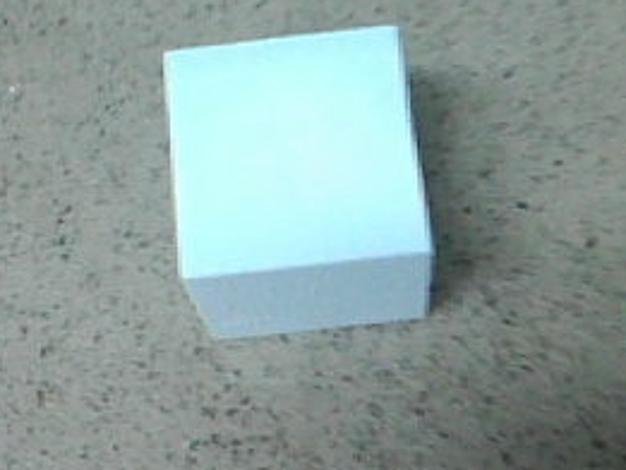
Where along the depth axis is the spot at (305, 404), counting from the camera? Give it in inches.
12.8 in.

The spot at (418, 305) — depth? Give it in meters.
0.319 m.

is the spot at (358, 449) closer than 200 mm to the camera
No.

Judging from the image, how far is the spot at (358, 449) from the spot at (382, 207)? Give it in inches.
3.0 in.

